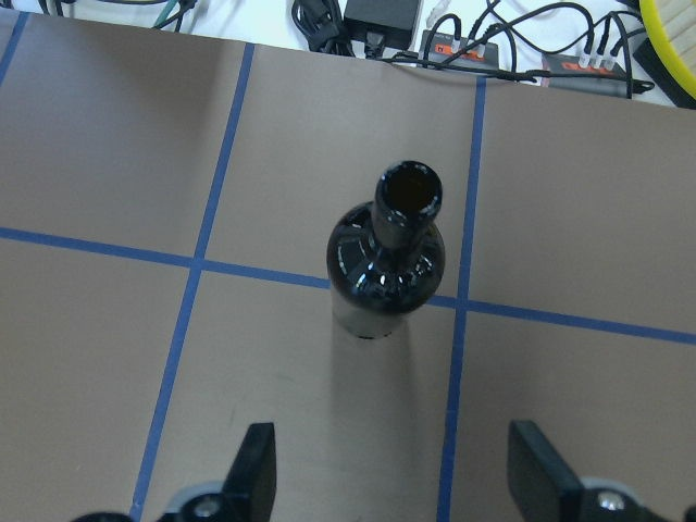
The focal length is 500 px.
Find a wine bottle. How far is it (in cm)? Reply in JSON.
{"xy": [387, 266], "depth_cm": 26.8}
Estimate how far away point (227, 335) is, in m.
0.436
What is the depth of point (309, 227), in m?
0.467
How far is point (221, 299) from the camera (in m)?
0.445
